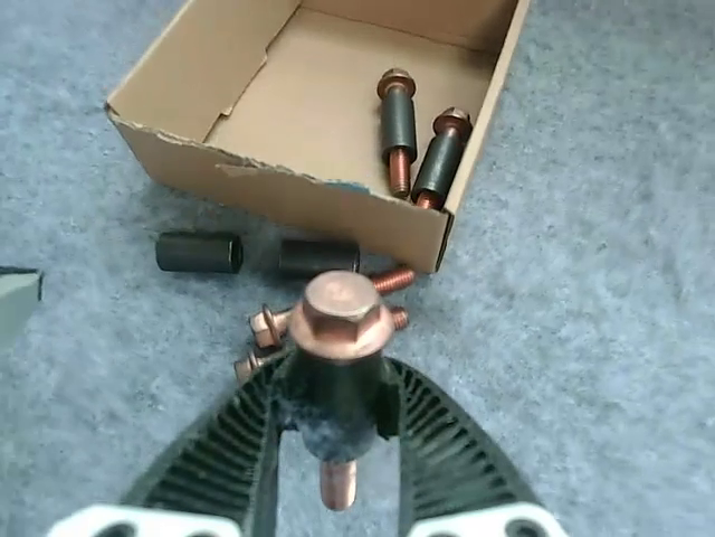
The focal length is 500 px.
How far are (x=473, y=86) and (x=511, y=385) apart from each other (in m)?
0.172

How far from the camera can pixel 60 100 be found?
28.7cm

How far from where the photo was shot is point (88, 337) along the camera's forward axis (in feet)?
0.726

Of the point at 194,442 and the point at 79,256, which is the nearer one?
the point at 194,442

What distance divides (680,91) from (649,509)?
0.749 feet

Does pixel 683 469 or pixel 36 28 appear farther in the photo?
pixel 36 28

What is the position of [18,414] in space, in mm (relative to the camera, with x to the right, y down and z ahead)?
(-144, 60, 206)

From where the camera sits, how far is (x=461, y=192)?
0.193 metres

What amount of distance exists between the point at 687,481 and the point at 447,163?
0.542 ft

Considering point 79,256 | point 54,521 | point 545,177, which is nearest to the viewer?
point 54,521

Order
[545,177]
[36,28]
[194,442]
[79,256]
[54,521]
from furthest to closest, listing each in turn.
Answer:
1. [36,28]
2. [545,177]
3. [79,256]
4. [54,521]
5. [194,442]

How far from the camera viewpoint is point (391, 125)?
0.253m

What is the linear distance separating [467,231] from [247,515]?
19.0cm

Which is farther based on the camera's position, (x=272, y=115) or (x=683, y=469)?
(x=272, y=115)

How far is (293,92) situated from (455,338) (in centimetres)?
16.7

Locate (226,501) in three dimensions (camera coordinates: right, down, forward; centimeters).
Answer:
(-2.2, 3.6, 7.9)

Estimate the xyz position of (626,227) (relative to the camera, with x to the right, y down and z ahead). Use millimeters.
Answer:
(124, -20, 245)

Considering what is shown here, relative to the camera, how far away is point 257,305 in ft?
0.747

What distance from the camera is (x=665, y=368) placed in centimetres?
21.3

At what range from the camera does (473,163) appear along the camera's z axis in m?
0.202

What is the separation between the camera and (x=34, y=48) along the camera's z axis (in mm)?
308

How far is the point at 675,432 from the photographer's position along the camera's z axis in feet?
0.661

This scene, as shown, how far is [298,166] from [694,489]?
0.223 metres
